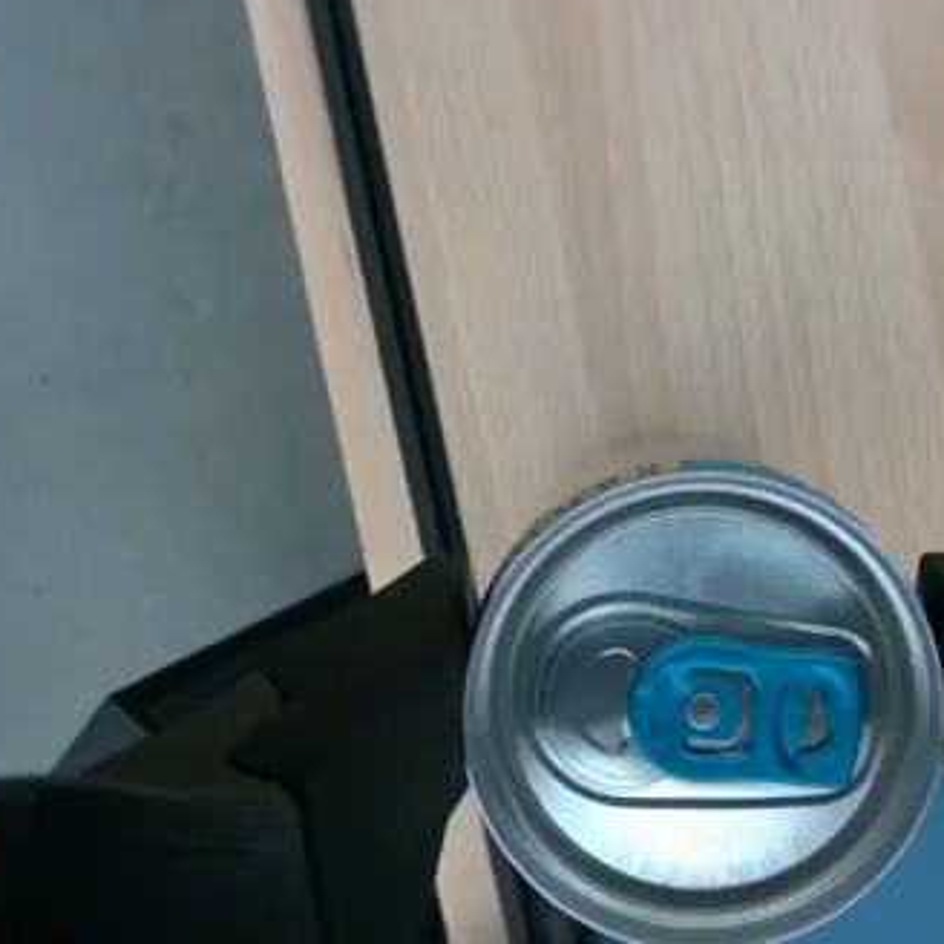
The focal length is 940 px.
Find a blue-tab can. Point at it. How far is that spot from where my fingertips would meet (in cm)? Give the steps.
Where the fingertips would meet: pixel (699, 598), depth ≈ 11.0 cm
Blue-tab can: pixel (703, 695), depth ≈ 9.4 cm
Ahead = object depth - fingertip depth = 9.4 - 11.0 = -1.6 cm
Right of the fingertips ≈ -0.1 cm
Down from the fingertips ≈ 0.7 cm
Distance = √(ahead² + right² + down²) = √((-1.6)² + (-0.1)² + 0.7²) = 1.7 cm
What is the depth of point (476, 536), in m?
0.234
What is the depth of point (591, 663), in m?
0.095
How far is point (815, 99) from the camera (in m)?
0.219
